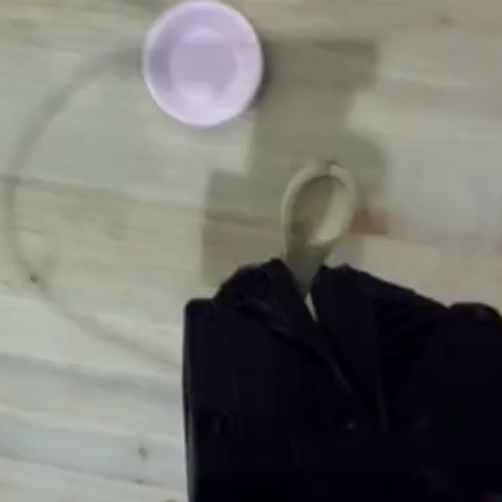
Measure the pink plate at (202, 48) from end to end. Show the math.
Physical size ≈ 8.1 cm
Edge pixels: (175, 6), (231, 118)
Apparent size = sqrt((231 - 175)^2 + (118 - 6)^2) = 125 px
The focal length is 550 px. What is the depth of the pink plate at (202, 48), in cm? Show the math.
Depth = focal length * physical size / apparent size = 550 * 8.1 / 125 = 35.6 cm
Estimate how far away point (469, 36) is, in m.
0.359
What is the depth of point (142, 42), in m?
0.374
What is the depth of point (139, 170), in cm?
39.2
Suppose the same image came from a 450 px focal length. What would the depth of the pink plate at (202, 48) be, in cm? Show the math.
Depth = focal length * physical size / apparent size = 450 * 8.1 / 125 = 29.2 cm
